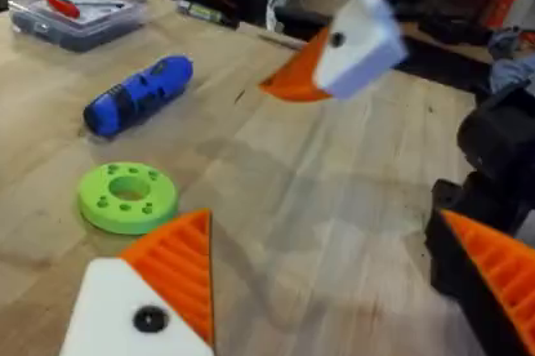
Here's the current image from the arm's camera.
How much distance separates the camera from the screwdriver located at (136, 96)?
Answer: The camera is 542 millimeters from the screwdriver located at (136, 96).
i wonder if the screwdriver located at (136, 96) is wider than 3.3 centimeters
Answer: yes
